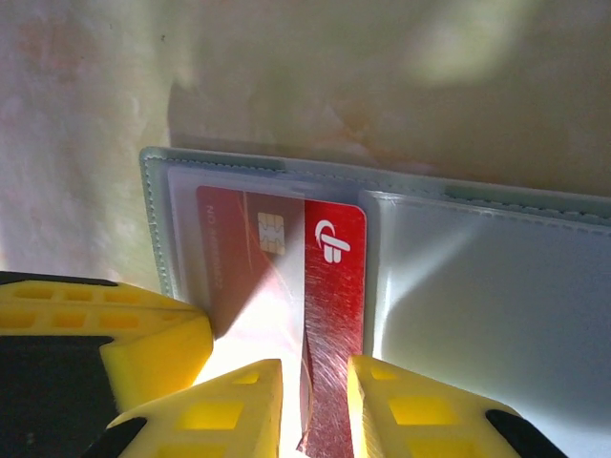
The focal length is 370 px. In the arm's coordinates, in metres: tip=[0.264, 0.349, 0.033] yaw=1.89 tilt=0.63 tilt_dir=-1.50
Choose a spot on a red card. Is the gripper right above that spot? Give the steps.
Red card: at (334, 277)
Going straight down, the gripper lands at: (336, 354)
Offset right in the picture ≈ 0.000 m
Offset up in the picture ≈ 0.023 m
Picture right, in the arm's axes = (cos(yaw), sin(yaw)) = (cos(1.89), sin(1.89)) = (-0.314, 0.949)
Picture up, in the arm's axes = (-sin(yaw), cos(yaw)) = (-0.949, -0.314)
Move = offset right × picture right + offset up × picture up = 0.000 × (-0.314, 0.949) + 0.023 × (-0.949, -0.314) = (-0.022, -0.007) m
Target = tip + move = (0.264, 0.349) + (-0.022, -0.007) = (0.242, 0.342) m
Length of the move = √((-0.022)² + (-0.007)²) = 0.023 m
Lined up (within 0.02 m)? 0.023 ≥ 0.02, so no
